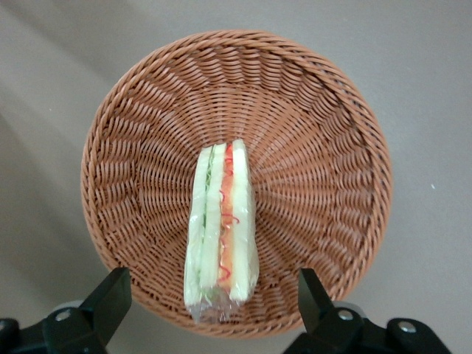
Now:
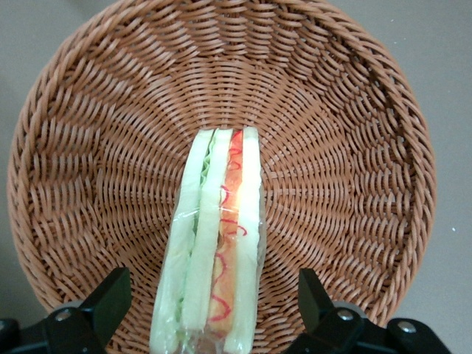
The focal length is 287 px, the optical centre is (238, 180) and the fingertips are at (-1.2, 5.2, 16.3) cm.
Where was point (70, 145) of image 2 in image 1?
[116, 177]
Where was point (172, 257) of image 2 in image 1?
[191, 244]
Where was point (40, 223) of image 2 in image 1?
[109, 234]
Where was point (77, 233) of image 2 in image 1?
[133, 236]
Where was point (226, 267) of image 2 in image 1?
[225, 246]
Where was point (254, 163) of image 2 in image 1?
[241, 169]
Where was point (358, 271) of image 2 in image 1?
[344, 233]
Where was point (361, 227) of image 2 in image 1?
[343, 199]
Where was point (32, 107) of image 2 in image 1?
[87, 158]
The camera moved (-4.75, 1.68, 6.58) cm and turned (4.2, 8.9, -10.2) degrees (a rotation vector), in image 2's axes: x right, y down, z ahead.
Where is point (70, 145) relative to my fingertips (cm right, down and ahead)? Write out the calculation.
Same point in image 1: (116, 177)
Lens distortion: small
Corrected for the turn = (116, 177) rotated by (-4.2, -8.9, 10.2) degrees = (60, 171)
Shift in y = 171 - 145 = 26 px
Pixels from centre = 171 - 180 = -9 px
Depth = (focal length * move down - pixels from centre * move ahead) / shift = (287 * 1.68 - (-9) * 6.58) / 26 = (482.16 - (-59.22)) / 26 = 541.38 / 26 = 20.8 cm
Right of the camera = (x - centre x) * depth / focal length = (70 - 238) * 20.8 / 287 = -12.2 cm
Down from the camera = (y - centre y) * depth / focal length = (145 - 180) * 20.8 / 287 = -2.5 cm
Offset = (right, down, depth) - fingertips = (-12.2, -2.5, 20.8) - (-1.2, 5.2, 16.3) = (-11.0, -7.7, 4.5) cm
Between the fingers? no
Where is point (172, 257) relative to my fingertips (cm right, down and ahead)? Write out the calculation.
Same point in image 1: (191, 244)
Lens distortion: small
Corrected for the turn = (191, 244) rotated by (-4.2, -8.9, 10.2) degrees = (129, 256)
Shift in x = 129 - 172 = -43 px
Pixels from centre = 129 - 238 = -109 px
Depth = (focal length * move right - pixels from centre * move ahead) / shift = (287 * (-4.75) - (-109) * 6.58) / (-43) = (-1363.25 - (-717.22)) / (-43) = -646.03 / (-43) = 15.0 cm
Right of the camera = (x - centre x) * depth / focal length = (172 - 238) * 15.0 / 287 = -3.4 cm
Down from the camera = (y - centre y) * depth / focal length = (257 - 180) * 15.0 / 287 = 4.0 cm
Offset = (right, down, depth) - fingertips = (-3.4, 4.0, 15.0) - (-1.2, 5.2, 16.3) = (-2.2, -1.2, -1.3) cm
Between the fingers? maybe
